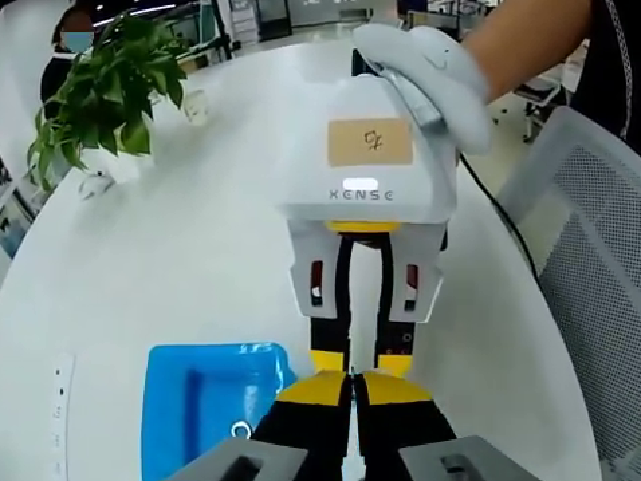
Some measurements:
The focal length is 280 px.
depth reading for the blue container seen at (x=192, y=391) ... 0.21 m.
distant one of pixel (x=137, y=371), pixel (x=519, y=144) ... Pixel (x=519, y=144).
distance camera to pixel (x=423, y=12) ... 3.51 m.
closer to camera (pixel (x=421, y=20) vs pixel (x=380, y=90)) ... Pixel (x=380, y=90).
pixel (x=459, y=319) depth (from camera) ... 0.22 m.
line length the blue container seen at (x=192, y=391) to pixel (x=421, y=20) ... 5.48 m.
